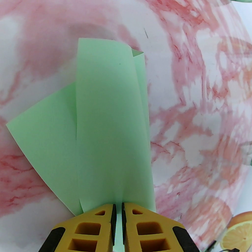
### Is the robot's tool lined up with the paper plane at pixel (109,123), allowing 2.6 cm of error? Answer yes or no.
No

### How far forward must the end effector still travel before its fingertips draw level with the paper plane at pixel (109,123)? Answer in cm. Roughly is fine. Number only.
1

